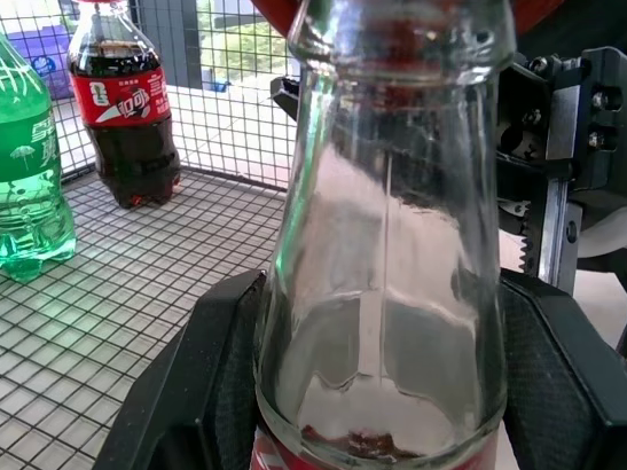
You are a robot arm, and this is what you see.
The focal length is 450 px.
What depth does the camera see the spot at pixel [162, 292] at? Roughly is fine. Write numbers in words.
Two hundred sixty-five millimetres.
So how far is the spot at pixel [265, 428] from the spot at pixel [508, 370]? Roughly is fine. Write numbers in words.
Forty-two millimetres.
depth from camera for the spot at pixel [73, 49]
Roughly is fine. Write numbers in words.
Two hundred ninety-three millimetres.
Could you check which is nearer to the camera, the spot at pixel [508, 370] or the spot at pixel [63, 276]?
The spot at pixel [508, 370].
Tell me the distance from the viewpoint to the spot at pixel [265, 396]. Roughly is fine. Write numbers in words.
Seventy-three millimetres.
